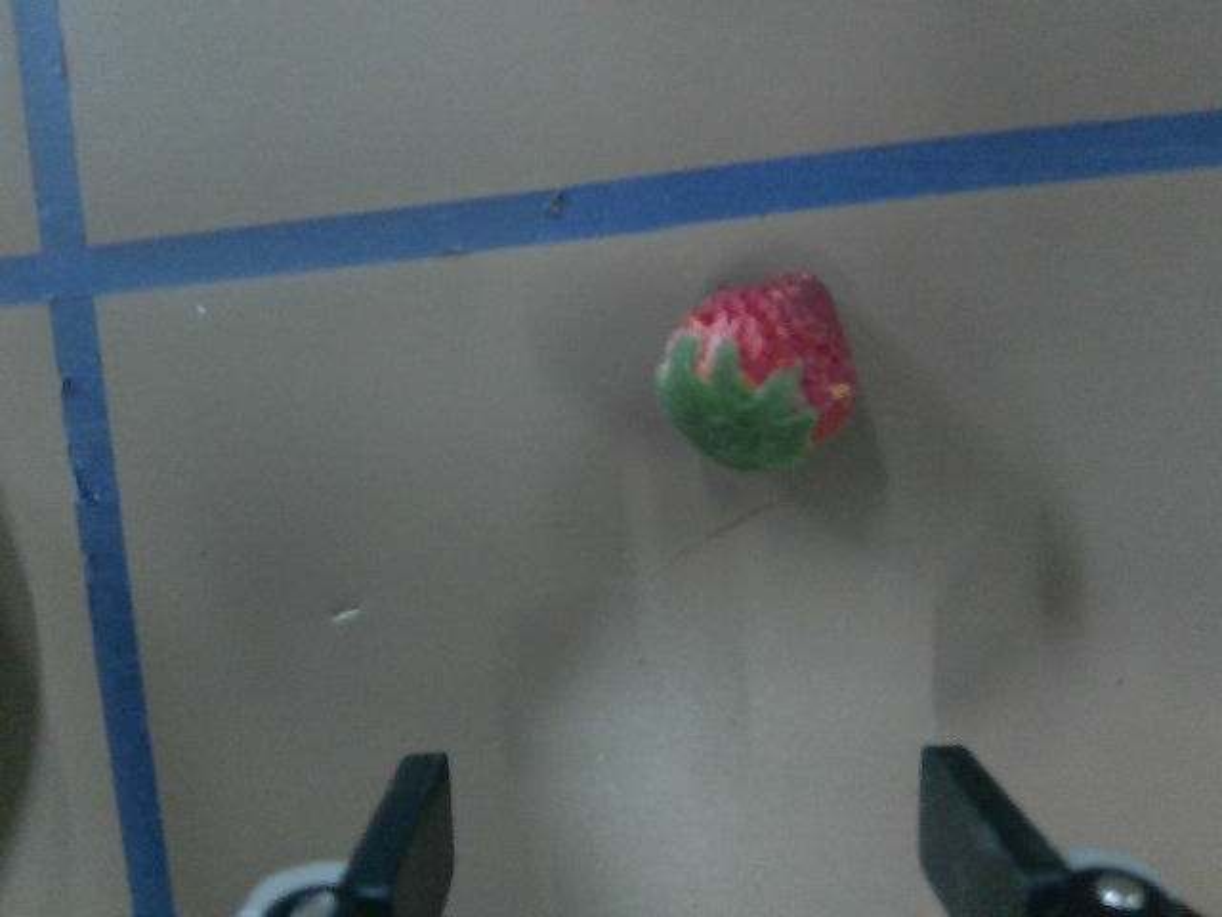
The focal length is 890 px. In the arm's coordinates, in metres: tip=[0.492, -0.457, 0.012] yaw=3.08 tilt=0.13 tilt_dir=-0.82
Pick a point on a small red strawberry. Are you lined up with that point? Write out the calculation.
Small red strawberry: at (757, 377)
Spot straight below the gripper: (683, 755)
Gap right in the picture: about 0.015 m
Gap up in the picture: about 0.071 m
Picture right, in the arm's axes = (cos(yaw), sin(yaw)) = (cos(3.08), sin(3.08)) = (-0.998, 0.062)
Picture up, in the arm's axes = (-sin(yaw), cos(yaw)) = (-0.062, -0.998)
Move = gap right * picture right + gap up * picture up = 0.015 * (-0.998, 0.062) + 0.071 * (-0.062, -0.998) = (-0.019, -0.070) m
Goal = tip + move = (0.492, -0.457) + (-0.019, -0.070) = (0.473, -0.527) m
Length of the move = sqrt((-0.019)^2 + (-0.070)^2) = 0.073 m
Lined up (within 0.02 m)? 0.073 >= 0.02, so no
